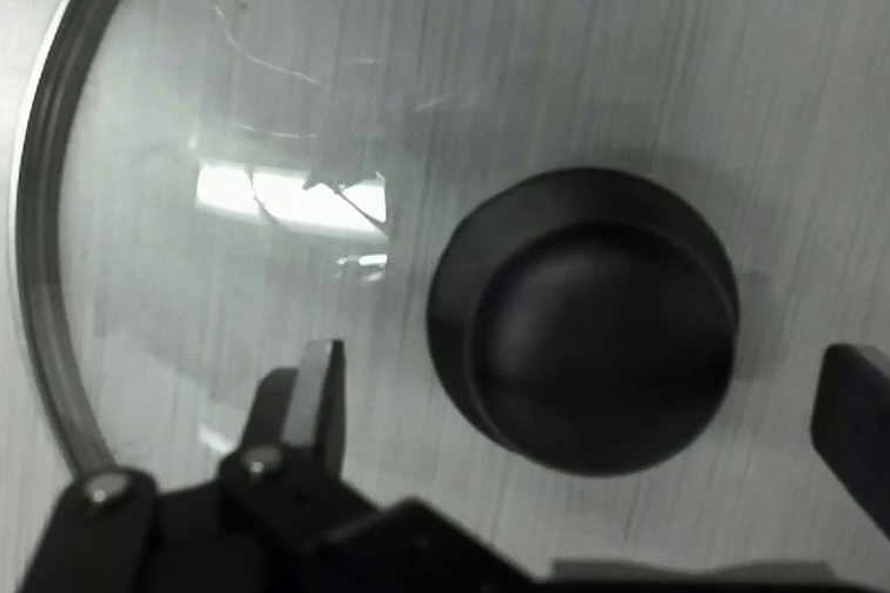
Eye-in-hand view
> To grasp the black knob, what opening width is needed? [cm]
roughly 5.9cm
